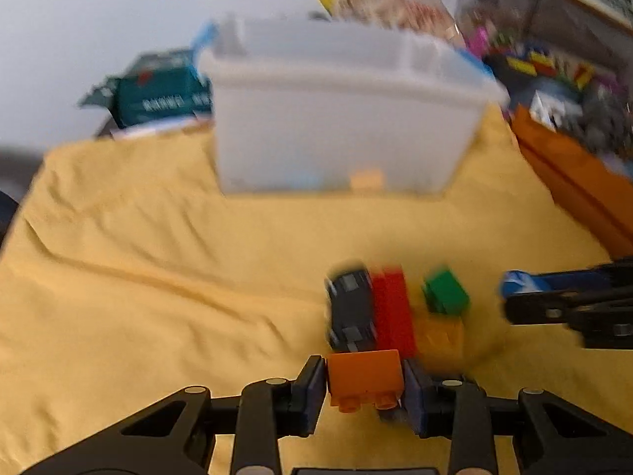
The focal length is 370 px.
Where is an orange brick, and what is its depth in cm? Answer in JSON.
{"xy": [365, 377], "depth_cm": 14.2}
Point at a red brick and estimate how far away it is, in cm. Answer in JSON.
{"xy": [394, 312], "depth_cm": 23.5}
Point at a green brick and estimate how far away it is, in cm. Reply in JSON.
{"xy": [446, 290], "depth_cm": 25.4}
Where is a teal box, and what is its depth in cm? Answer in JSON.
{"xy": [165, 89], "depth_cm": 41.5}
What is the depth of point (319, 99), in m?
0.27
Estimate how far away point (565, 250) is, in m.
0.36
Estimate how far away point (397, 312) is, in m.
0.23
